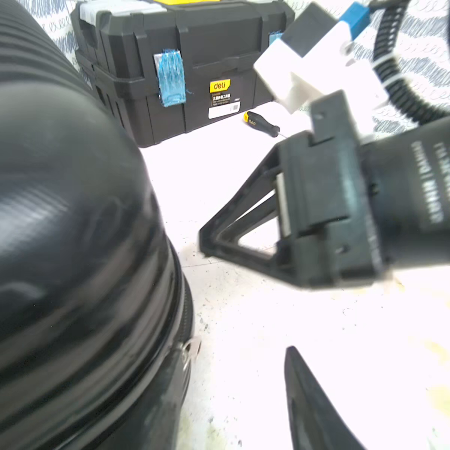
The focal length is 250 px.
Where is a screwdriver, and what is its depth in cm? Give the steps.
Pixel: (255, 120)
Endpoints: (244, 114), (279, 135)
Span in the image = √((279 − 244)² + (135 − 114)²) = 41 px
True span ≈ 8.7 cm
Distance from the camera = focal length × true span / span in the image = 250 × 8.7 / 41 = 53.0 cm
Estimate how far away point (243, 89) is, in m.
0.537
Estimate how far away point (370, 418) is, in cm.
20.6
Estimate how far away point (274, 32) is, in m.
0.508
